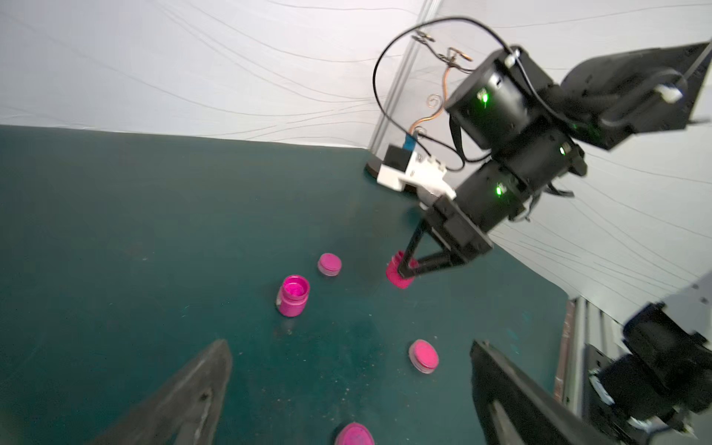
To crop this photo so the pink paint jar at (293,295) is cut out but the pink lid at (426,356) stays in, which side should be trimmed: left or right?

left

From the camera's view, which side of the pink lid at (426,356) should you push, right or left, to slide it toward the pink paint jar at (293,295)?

right

